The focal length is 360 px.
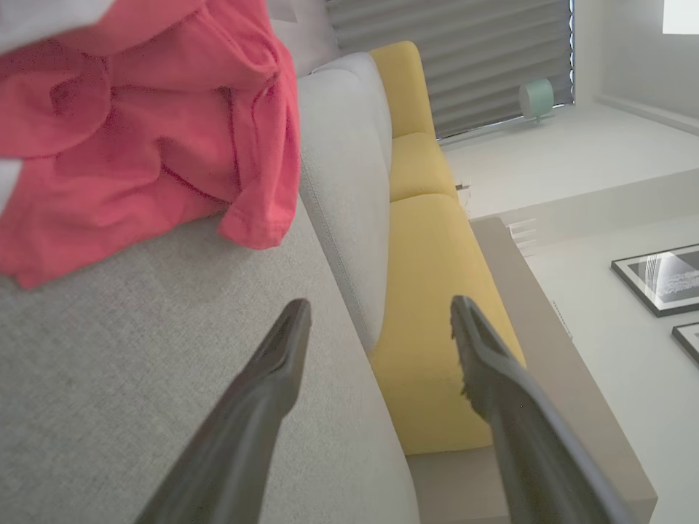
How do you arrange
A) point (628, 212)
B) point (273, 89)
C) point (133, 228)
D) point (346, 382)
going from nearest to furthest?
point (133, 228), point (273, 89), point (346, 382), point (628, 212)

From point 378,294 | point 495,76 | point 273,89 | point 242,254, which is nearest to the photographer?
point 273,89

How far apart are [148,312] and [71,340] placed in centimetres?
3.8

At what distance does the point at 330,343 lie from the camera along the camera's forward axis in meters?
0.39

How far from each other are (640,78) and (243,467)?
12.845 ft

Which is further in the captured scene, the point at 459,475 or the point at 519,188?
the point at 519,188

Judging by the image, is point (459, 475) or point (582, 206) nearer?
point (459, 475)

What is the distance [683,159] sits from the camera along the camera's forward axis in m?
1.86

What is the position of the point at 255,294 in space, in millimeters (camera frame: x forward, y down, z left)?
(272, 24, 69)

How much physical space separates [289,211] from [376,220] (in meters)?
0.76

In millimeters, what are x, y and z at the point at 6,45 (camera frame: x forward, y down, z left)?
(105, -62, 98)

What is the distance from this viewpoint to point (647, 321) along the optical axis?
4.469 ft

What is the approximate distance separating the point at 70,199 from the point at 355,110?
1.04m

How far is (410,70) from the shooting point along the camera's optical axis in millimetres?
2646

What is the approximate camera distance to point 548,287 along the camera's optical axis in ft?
5.68

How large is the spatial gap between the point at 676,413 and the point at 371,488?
1236 millimetres

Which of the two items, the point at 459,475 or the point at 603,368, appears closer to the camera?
the point at 459,475

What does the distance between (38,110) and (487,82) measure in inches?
155.54

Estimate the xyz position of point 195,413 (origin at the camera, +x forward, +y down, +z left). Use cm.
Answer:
(19.2, 8.2, 8.2)

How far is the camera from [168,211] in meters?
0.19

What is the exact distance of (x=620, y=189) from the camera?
6.009 ft

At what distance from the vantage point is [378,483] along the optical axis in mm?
437

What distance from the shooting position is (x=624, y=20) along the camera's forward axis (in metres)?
2.77
